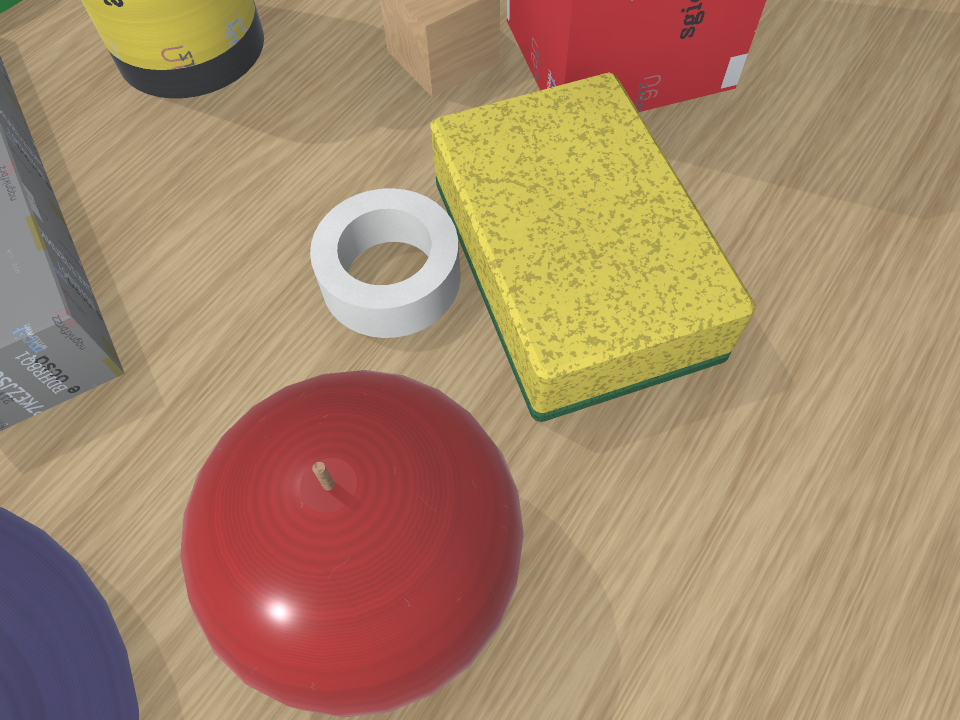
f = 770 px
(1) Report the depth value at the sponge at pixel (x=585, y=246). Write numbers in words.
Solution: twenty-four centimetres
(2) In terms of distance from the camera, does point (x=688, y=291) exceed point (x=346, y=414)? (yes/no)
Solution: yes
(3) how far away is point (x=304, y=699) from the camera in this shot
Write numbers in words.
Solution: seventeen centimetres
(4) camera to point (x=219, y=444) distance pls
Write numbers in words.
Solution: eighteen centimetres
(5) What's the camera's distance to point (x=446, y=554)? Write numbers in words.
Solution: sixteen centimetres
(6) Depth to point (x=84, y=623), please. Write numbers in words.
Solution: twenty-one centimetres
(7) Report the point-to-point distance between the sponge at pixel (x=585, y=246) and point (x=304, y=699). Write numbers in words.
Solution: fifteen centimetres
